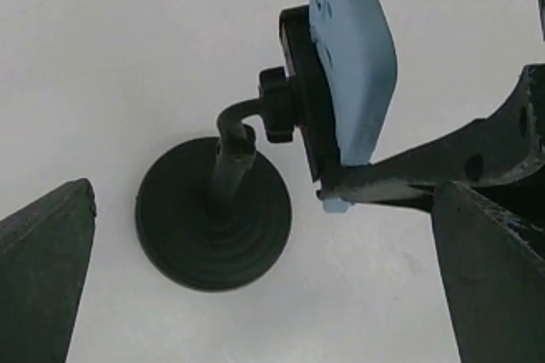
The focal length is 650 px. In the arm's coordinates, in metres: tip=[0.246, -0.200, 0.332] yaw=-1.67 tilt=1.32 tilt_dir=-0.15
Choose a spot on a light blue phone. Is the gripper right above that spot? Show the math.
Light blue phone: pixel (349, 25)
Spot straight below the gripper: (188, 343)
Offset right in the picture ≈ 0.039 m
Offset up in the picture ≈ 0.081 m
Picture right, in the arm's axes = (cos(yaw), sin(yaw)) = (cos(-1.67), sin(-1.67)) = (-0.099, -0.995)
Picture up, in the arm's axes = (-sin(yaw), cos(yaw)) = (0.995, -0.099)
Move = offset right × picture right + offset up × picture up = 0.039 × (-0.099, -0.995) + 0.081 × (0.995, -0.099) = (0.077, -0.047) m
New position = tip + move = (0.246, -0.200) + (0.077, -0.047) = (0.323, -0.247) m
Distance to move = √(0.077² + (-0.047)²) = 0.090 m
Lined up (within 0.02 m)? 0.090 ≥ 0.02, so no
